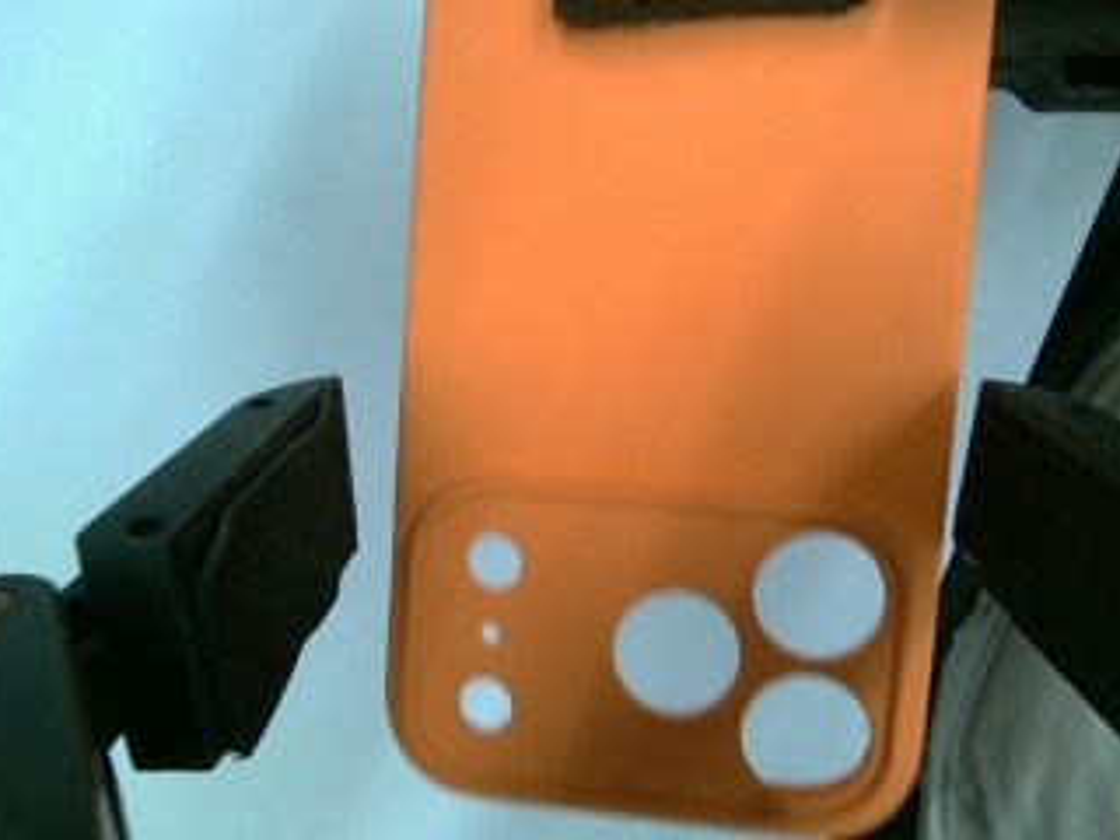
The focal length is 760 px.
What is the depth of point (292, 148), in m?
0.21
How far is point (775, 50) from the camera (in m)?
0.10
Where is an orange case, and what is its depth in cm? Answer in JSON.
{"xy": [694, 190], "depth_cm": 9.8}
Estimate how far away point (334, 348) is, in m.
0.21
